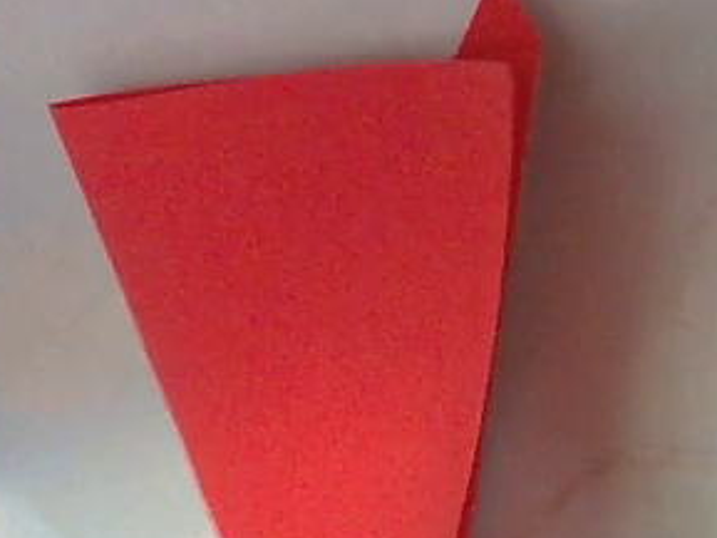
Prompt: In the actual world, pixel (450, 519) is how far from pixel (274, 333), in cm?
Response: About 3.5 cm.

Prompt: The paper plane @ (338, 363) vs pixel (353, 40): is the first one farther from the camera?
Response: yes

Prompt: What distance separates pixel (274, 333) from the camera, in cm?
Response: About 13.5 cm.

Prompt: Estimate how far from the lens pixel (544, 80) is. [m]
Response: I'd estimate 0.092 m.

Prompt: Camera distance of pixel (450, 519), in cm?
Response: 12.4 cm.

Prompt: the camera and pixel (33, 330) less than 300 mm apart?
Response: yes

